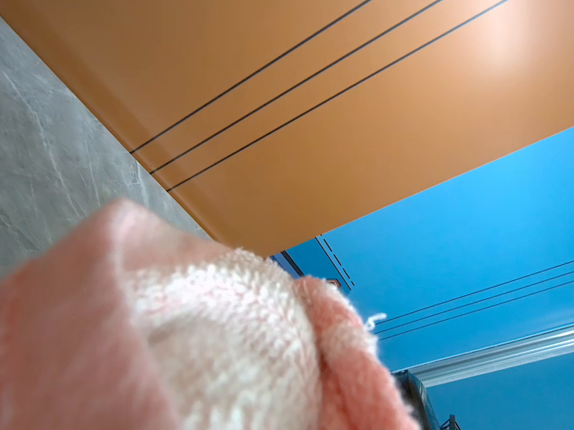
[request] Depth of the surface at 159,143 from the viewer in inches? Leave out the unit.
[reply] 19.0
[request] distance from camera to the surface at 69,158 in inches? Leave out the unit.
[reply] 14.7
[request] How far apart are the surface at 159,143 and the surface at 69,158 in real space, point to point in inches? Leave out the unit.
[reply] 5.1
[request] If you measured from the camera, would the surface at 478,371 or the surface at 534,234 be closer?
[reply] surface at 534,234
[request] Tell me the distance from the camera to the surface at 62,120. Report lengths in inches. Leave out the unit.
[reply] 15.2
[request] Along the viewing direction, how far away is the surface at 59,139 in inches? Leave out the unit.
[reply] 14.6
